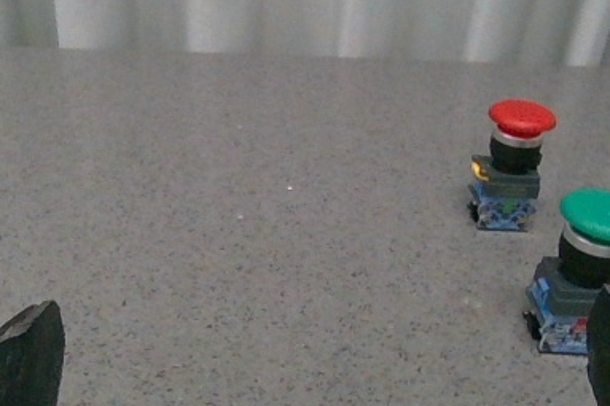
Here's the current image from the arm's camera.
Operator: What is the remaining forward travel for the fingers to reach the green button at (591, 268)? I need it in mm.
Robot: 145 mm
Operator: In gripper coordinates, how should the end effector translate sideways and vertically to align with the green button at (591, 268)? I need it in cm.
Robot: Right by 13.9 cm, down by 10.3 cm
